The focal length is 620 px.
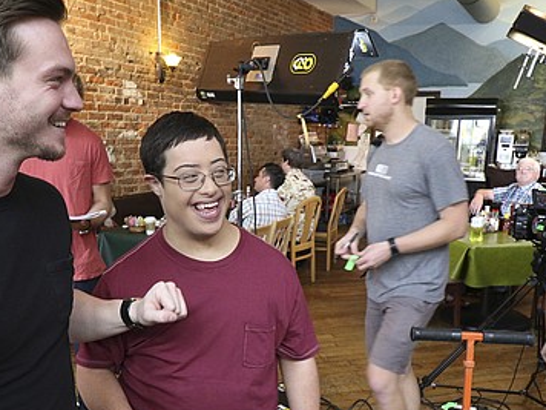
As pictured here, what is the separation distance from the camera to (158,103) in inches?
265

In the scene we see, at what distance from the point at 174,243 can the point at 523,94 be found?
9.96 metres

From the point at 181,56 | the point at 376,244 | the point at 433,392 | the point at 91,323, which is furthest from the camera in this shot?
the point at 181,56

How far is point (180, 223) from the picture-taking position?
1306 mm

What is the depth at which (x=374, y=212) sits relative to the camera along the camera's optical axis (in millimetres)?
2520

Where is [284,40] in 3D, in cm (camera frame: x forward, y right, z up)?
(378, 7, 95)

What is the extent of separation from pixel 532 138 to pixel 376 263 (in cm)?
868

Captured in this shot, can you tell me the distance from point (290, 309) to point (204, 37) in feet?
21.3

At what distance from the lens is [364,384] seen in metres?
3.72

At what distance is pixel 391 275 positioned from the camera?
2.44 meters

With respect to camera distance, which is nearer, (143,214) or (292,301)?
(292,301)

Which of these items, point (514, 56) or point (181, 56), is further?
point (514, 56)

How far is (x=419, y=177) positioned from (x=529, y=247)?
7.66 feet

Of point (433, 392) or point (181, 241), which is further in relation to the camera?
point (433, 392)

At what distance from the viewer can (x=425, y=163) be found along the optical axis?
93.4 inches

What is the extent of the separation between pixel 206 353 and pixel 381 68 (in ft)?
5.08

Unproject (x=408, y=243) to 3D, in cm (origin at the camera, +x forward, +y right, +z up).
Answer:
(233, 51, -15)

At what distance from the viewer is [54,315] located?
3.23ft

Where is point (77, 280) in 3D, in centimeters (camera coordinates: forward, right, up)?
(291, -93, -36)

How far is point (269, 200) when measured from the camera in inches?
203

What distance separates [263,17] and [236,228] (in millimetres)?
7668

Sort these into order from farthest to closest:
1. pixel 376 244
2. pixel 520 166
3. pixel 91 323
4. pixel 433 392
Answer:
pixel 520 166, pixel 433 392, pixel 376 244, pixel 91 323

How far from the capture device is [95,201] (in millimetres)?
3092
